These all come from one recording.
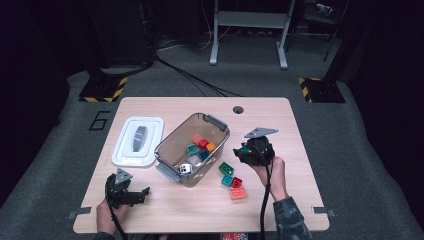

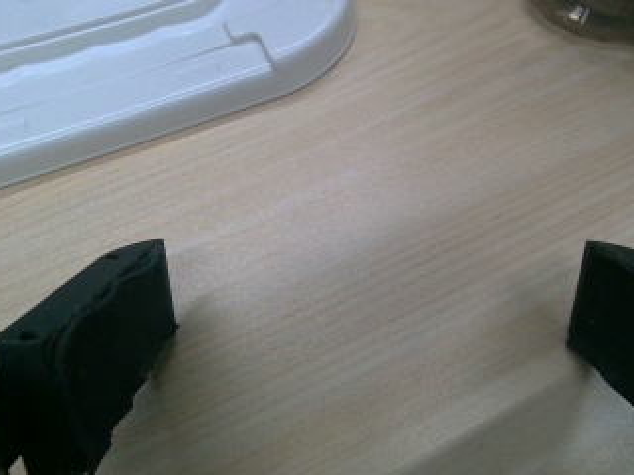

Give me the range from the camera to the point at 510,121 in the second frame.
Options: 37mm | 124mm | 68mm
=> 124mm
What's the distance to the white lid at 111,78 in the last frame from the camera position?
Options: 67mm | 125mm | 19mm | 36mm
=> 125mm
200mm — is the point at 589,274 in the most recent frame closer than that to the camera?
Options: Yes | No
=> Yes
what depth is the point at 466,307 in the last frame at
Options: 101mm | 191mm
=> 101mm
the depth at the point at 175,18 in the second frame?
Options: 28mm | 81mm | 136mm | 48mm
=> 136mm
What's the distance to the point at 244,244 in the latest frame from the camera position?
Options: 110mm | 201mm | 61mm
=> 110mm
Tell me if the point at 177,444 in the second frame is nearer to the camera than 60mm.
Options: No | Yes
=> No
